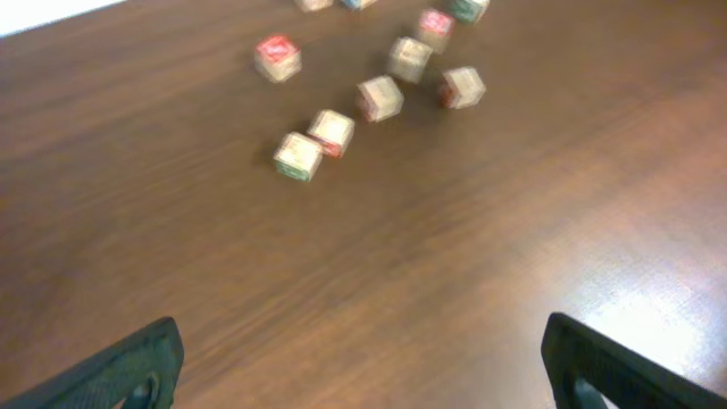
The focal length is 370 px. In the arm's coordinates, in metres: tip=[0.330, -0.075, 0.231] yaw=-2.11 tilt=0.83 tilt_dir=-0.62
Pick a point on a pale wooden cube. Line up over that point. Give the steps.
Pale wooden cube: pixel (332, 128)
Spot straight below the gripper: (339, 345)
Offset right in the picture ≈ -0.013 m
Offset up in the picture ≈ 0.196 m
Picture right, in the arm's axes = (cos(yaw), sin(yaw)) = (cos(-2.11), sin(-2.11)) = (-0.513, -0.858)
Picture up, in the arm's axes = (-sin(yaw), cos(yaw)) = (0.858, -0.513)
Move = offset right · picture right + offset up · picture up = -0.013 · (-0.513, -0.858) + 0.196 · (0.858, -0.513) = (0.175, -0.089) m
New position = tip + move = (0.330, -0.075) + (0.175, -0.089) = (0.505, -0.164) m
Distance to move = √(0.175² + (-0.089)²) = 0.196 m
Lined up to begin with (within 0.02 m)? 0.196 ≥ 0.02, so no
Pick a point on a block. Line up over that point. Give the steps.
Block: pixel (379, 94)
Spot straight below the gripper: (339, 345)
Offset right in the picture ≈ 0.033 m
Offset up in the picture ≈ 0.239 m
Picture right, in the arm's axes = (cos(yaw), sin(yaw)) = (cos(-2.11), sin(-2.11)) = (-0.513, -0.858)
Picture up, in the arm's axes = (-sin(yaw), cos(yaw)) = (0.858, -0.513)
Move = offset right · picture right + offset up · picture up = 0.033 · (-0.513, -0.858) + 0.239 · (0.858, -0.513) = (0.188, -0.151) m
New position = tip + move = (0.330, -0.075) + (0.188, -0.151) = (0.518, -0.226) m
Distance to move = √(0.188² + (-0.151)²) = 0.241 m
Lined up to begin with (within 0.02 m)? 0.241 ≥ 0.02, so no
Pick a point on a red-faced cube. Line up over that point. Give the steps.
Red-faced cube: pixel (435, 22)
Spot straight below the gripper: (339, 345)
Offset right in the picture ≈ 0.098 m
Offset up in the picture ≈ 0.344 m
Picture right, in the arm's axes = (cos(yaw), sin(yaw)) = (cos(-2.11), sin(-2.11)) = (-0.513, -0.858)
Picture up, in the arm's axes = (-sin(yaw), cos(yaw)) = (0.858, -0.513)
Move = offset right · picture right + offset up · picture up = 0.098 · (-0.513, -0.858) + 0.344 · (0.858, -0.513) = (0.245, -0.261) m
New position = tip + move = (0.330, -0.075) + (0.245, -0.261) = (0.575, -0.336) m
Distance to move = √(0.245² + (-0.261)²) = 0.358 m
Lined up to begin with (within 0.02 m)? 0.358 ≥ 0.02, so no
